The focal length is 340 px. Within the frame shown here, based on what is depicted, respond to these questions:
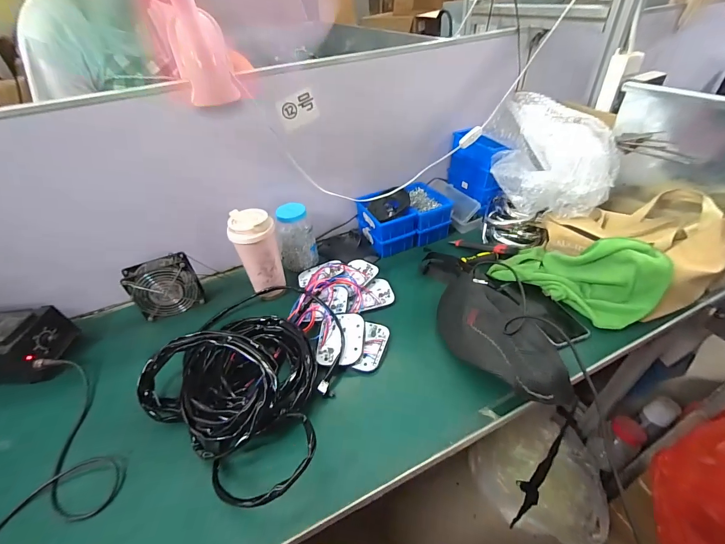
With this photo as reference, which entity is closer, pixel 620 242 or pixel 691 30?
pixel 620 242

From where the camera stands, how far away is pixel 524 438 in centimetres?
95.8

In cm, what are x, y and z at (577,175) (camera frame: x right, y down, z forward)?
(41.2, -18.4, 64.7)

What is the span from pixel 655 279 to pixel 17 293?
1242mm

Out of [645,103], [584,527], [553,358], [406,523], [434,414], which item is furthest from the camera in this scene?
[406,523]

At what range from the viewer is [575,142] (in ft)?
2.073

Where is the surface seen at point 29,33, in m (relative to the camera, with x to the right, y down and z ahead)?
(-0.832, -0.597, 0.843)

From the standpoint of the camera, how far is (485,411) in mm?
512

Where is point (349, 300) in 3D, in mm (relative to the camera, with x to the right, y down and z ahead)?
(-27, 59, 700)

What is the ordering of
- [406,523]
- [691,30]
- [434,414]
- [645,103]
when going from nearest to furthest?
1. [434,414]
2. [645,103]
3. [406,523]
4. [691,30]

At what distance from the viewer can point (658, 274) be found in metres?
0.554

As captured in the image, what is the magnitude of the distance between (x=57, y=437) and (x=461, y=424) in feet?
2.188

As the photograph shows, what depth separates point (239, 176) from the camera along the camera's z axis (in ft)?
3.001

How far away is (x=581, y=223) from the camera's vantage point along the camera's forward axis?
680 millimetres

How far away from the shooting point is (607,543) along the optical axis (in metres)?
0.919

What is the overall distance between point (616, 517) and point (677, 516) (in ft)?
0.914

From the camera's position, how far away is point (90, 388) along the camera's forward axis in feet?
2.029

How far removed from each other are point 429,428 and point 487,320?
211mm

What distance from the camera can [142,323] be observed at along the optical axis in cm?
72.0

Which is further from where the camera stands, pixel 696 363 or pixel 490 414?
pixel 696 363

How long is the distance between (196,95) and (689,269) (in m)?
0.883

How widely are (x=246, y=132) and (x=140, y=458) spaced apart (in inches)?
29.01

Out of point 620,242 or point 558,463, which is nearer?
point 620,242
